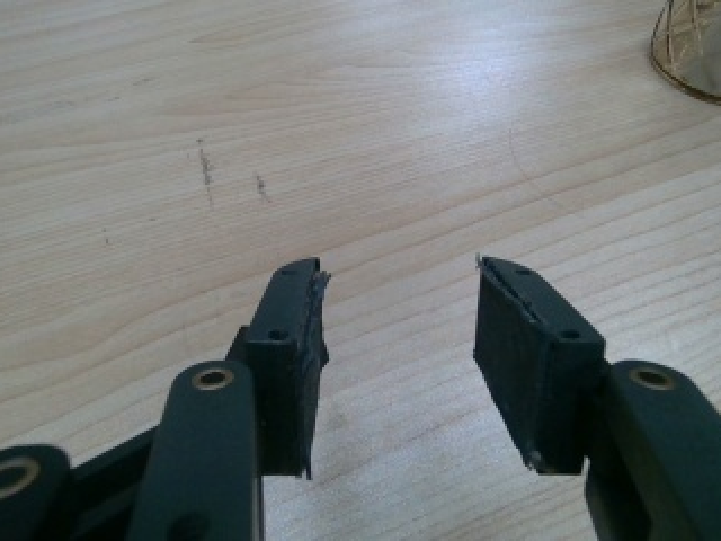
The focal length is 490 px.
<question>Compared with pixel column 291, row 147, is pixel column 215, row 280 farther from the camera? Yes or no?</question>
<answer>no</answer>
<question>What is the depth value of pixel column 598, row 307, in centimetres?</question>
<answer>16.8 cm</answer>
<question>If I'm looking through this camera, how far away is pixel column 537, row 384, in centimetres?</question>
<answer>7.7 cm</answer>
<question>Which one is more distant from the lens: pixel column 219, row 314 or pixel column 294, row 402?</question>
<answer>pixel column 219, row 314</answer>
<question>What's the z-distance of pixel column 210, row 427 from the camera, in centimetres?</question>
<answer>6.1 cm</answer>
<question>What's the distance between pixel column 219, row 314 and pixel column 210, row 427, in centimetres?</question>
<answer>11.3 cm</answer>
